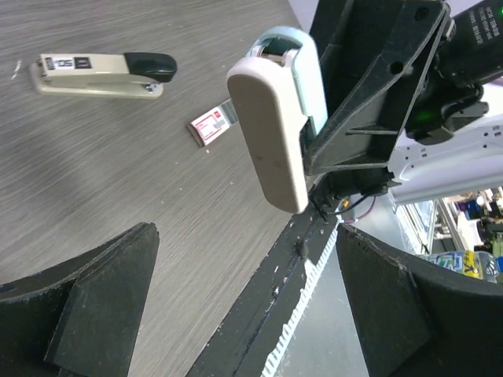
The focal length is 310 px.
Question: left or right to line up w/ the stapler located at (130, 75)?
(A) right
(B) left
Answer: (B) left

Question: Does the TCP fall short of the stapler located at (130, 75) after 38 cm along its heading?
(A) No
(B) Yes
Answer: (A) No

